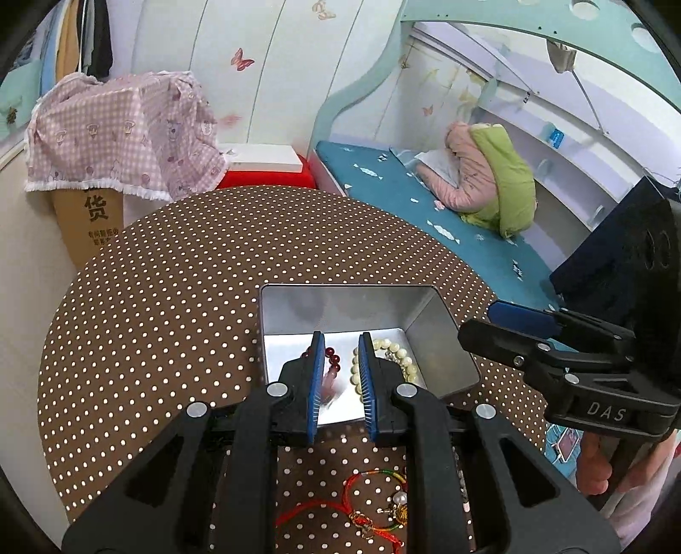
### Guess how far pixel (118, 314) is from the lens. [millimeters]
Approximately 173 mm

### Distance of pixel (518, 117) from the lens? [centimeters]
Approximately 122.9 cm

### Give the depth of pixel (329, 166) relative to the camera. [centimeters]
Approximately 125.6 cm

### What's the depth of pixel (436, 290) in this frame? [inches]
Approximately 8.3 in

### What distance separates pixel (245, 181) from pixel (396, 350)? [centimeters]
Approximately 116.7 cm

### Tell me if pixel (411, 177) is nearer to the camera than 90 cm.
No

